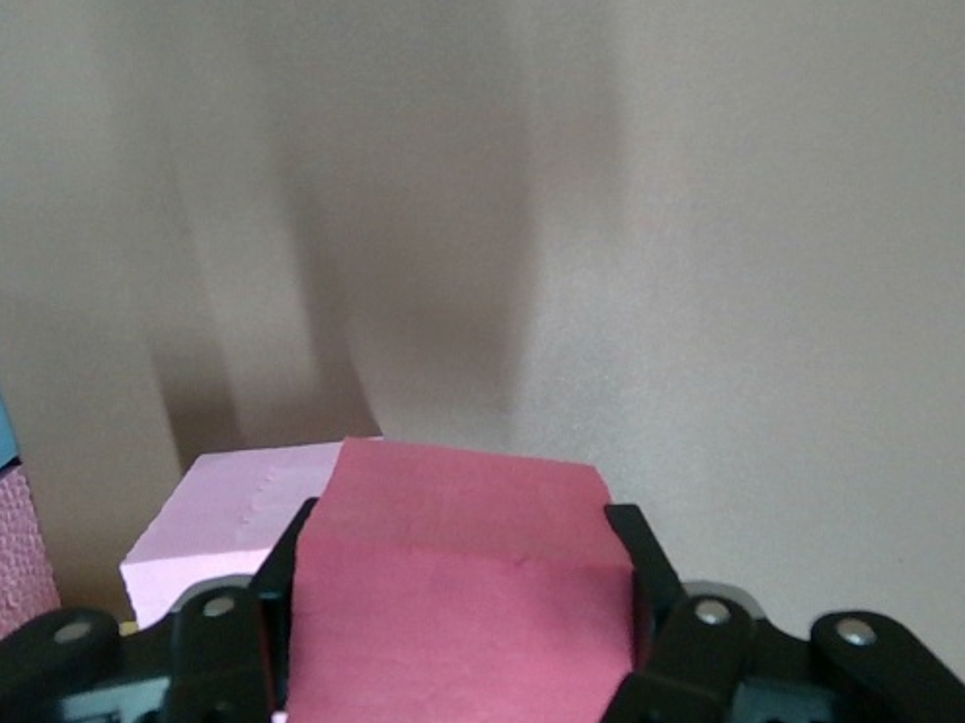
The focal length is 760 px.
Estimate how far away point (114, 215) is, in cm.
23.2
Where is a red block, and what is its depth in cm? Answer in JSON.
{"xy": [457, 593], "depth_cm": 11.9}
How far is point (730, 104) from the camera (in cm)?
22.7
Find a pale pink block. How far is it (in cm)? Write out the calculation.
Pixel: (234, 515)
Edges: (136, 620), (283, 448)
Span in pixels = √((283 − 136)² + (620 − 448)²) = 226 px
Physical span ≈ 6.5 cm
Depth = focal length × physical span / span in pixels = 760 × 6.5 / 226 = 21.9 cm
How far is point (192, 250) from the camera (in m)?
0.235
